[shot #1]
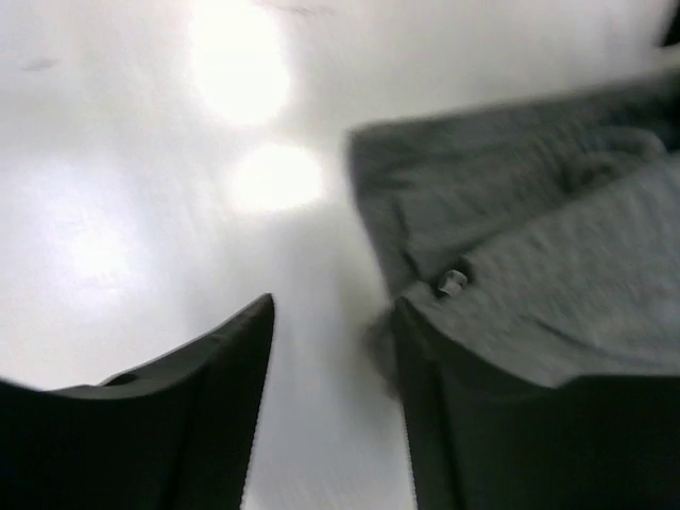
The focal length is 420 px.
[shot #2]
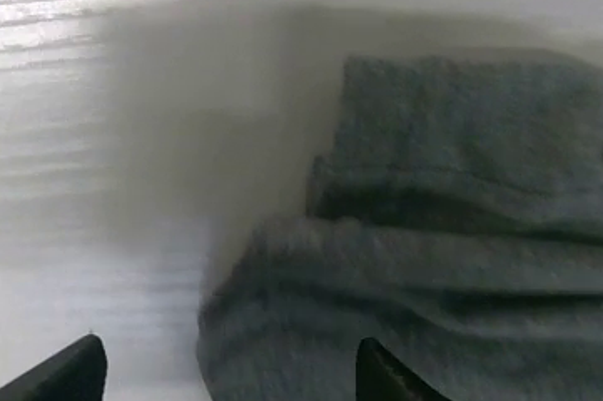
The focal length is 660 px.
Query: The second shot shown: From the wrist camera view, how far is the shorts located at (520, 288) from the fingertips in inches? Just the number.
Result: 2.9
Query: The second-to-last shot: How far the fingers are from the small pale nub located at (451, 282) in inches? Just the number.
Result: 3.1
